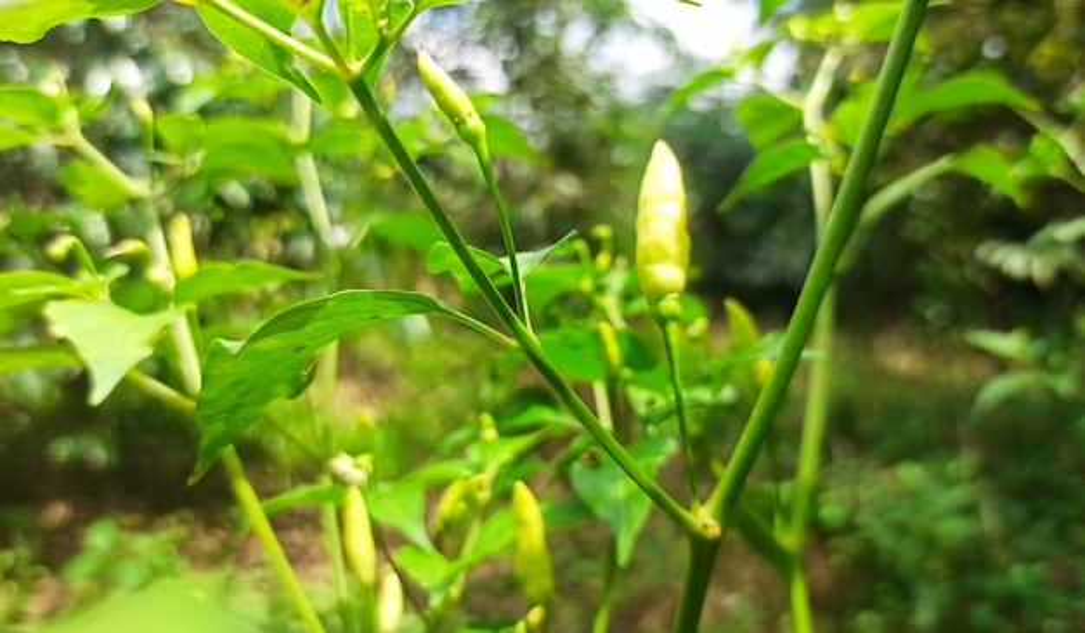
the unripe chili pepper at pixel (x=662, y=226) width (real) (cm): 0.9
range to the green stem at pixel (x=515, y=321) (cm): 24.2
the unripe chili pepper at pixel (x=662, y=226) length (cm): 2.9
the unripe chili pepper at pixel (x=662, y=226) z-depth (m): 0.267
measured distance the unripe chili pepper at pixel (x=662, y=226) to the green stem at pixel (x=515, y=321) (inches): 1.6
